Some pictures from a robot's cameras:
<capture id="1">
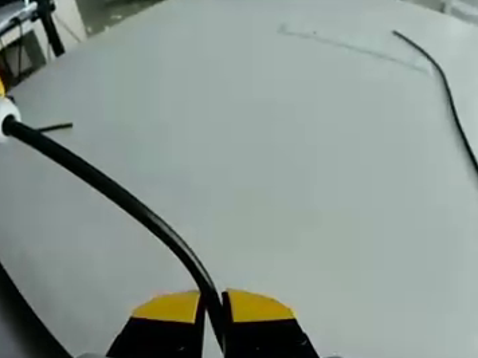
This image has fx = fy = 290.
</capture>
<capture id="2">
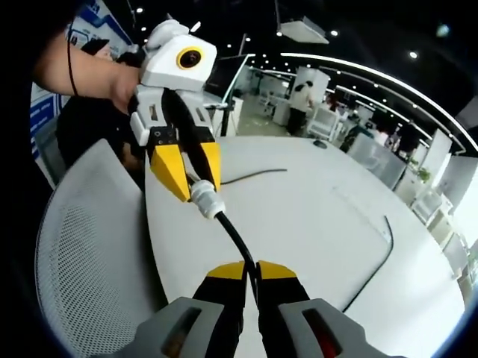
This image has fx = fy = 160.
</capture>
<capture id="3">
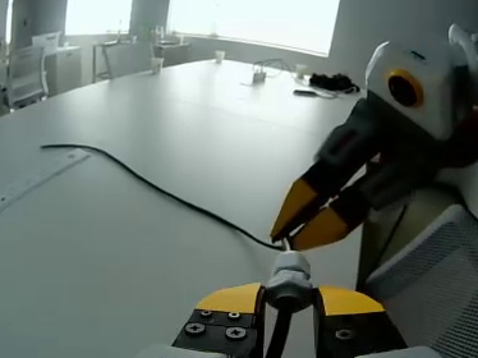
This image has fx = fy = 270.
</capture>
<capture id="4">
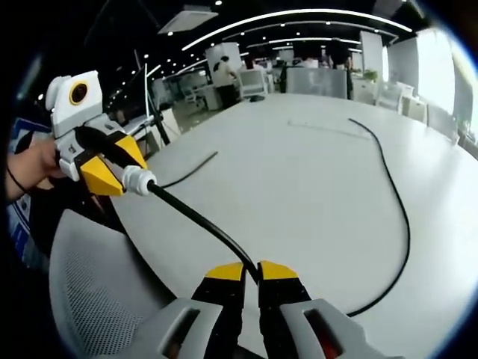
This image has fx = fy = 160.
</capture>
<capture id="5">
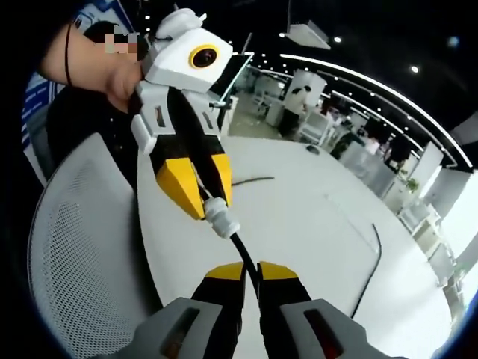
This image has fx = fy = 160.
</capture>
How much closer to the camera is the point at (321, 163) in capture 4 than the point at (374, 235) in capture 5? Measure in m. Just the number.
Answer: 0.118
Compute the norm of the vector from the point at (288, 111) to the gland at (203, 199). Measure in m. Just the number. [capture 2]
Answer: 4.091
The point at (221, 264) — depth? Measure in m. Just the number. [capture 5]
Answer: 0.249
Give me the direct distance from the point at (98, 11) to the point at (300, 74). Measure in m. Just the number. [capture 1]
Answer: 4.241
